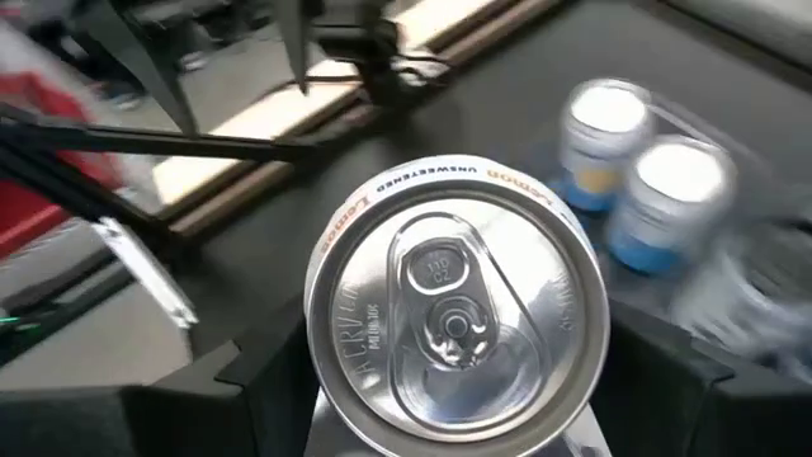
* **the blue-and-silver soda can seen at (x=680, y=175) real-world length (inches):** 4.9
* **width of the blue-and-silver soda can seen at (x=680, y=175) in scene (inches):** 2.6
* **camera-nearest of the blue-and-silver soda can seen at (x=680, y=175) and the silver-topped soda can seen at (x=458, y=310):** silver-topped soda can
